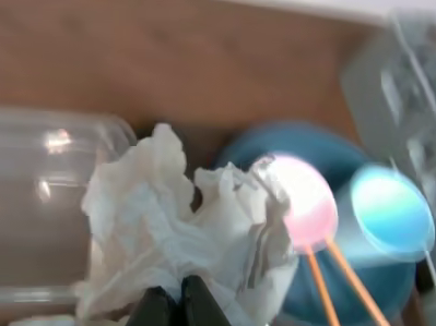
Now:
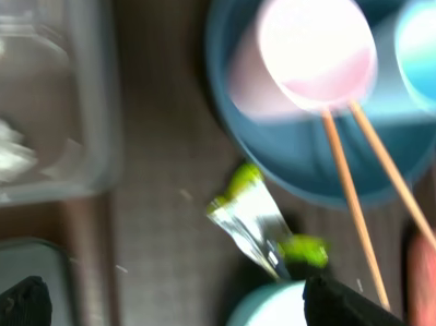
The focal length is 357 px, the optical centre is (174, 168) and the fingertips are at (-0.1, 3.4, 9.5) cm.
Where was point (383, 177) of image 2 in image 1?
[364, 310]
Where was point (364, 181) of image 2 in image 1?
[348, 313]
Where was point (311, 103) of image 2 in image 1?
[297, 240]
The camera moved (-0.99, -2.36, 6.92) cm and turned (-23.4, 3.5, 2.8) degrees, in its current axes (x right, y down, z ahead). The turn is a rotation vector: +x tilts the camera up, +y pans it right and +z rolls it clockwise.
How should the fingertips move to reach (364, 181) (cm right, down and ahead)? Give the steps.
In image 1: (348, 313)
Lens distortion: small
With the camera's turn undone = (348, 313) rotated by (23.4, -3.5, -2.8) degrees = (314, 151)
Shift in x = 314 - 364 = -50 px
Pixels from centre = 314 - 174 = 140 px
Depth = (focal length * move right - pixels from centre * move ahead) / shift = (357 * (-0.99) - 140 * 6.92) / (-50) = (-353.43 - 968.8) / (-50) = -1322.23 / (-50) = 26.4 cm
Right of the camera ≈ 14.2 cm
Down from the camera ≈ 1.0 cm
From the fingertips = (right, down, depth) - fingertips = (14.2, 1.0, 26.4) - (-0.1, 3.4, 9.5) = (14.3, -2.4, 16.9) cm
Between the fingers? no
